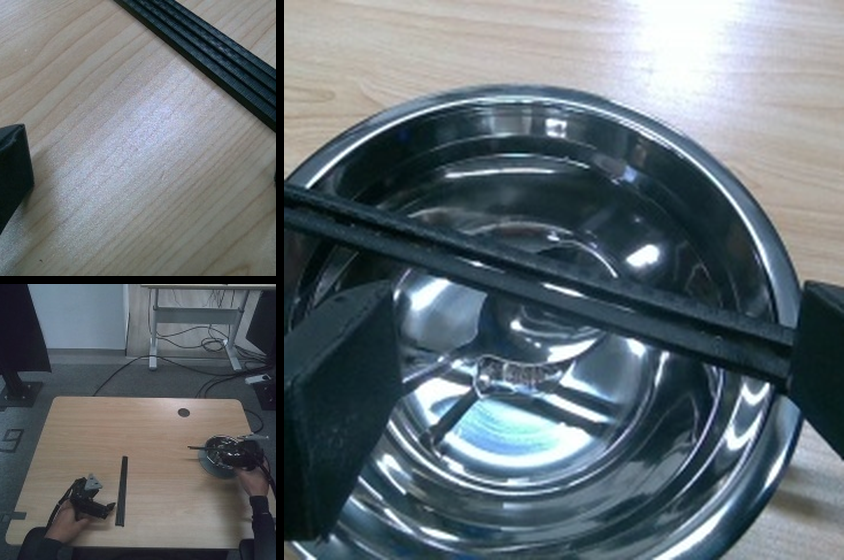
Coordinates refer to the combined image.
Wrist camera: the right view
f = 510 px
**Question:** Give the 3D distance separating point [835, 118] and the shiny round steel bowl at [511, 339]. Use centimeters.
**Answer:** 18.1 cm

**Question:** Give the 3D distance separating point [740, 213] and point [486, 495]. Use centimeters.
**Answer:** 10.1 cm

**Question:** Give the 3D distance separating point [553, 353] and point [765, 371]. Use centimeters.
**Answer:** 7.0 cm

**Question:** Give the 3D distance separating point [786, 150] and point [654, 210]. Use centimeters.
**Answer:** 9.7 cm

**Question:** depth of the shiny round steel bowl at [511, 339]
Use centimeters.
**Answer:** 15.2 cm

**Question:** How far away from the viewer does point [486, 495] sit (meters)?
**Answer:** 0.135 m

